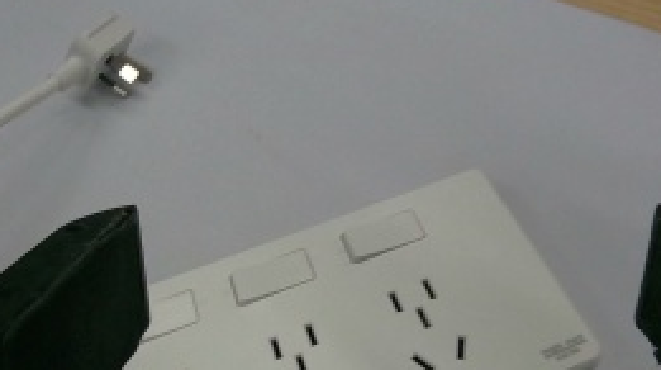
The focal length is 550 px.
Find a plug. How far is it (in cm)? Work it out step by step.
Location: (100, 46)
Endpoints: (106, 82), (118, 17)
Size in pixels = √((118 − 106)² + (82 − 17)²) = 66 px
Real size ≈ 3.5 cm
Depth = focal length × real size / size in pixels = 550 × 3.5 / 66 = 29.2 cm
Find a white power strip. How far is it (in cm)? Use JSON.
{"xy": [343, 348], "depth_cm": 18.4}
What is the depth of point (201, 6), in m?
0.351
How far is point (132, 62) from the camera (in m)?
0.307
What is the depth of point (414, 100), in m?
0.284
